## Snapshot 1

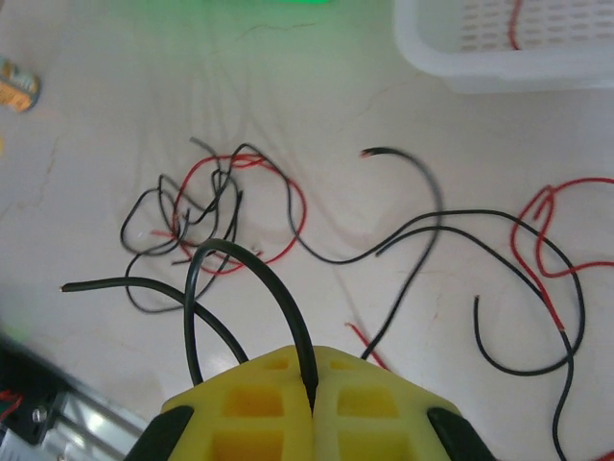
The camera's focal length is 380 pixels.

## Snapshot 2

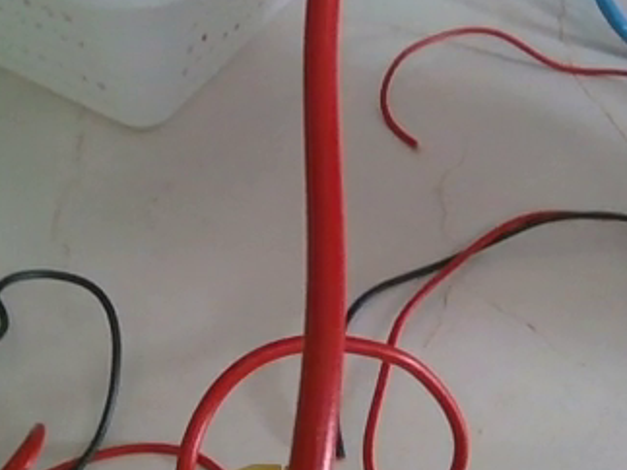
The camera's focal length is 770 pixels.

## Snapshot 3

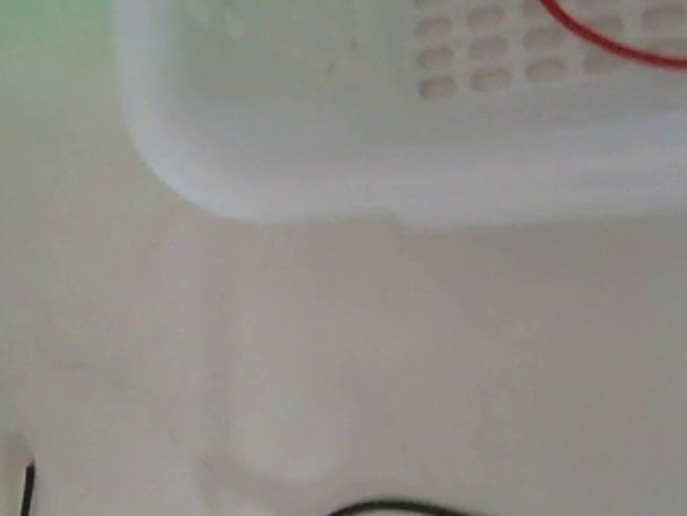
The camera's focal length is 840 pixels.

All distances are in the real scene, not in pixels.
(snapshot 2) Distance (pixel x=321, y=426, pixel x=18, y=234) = 276 mm.
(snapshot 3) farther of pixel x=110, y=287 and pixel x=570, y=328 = Pixel x=110, y=287.
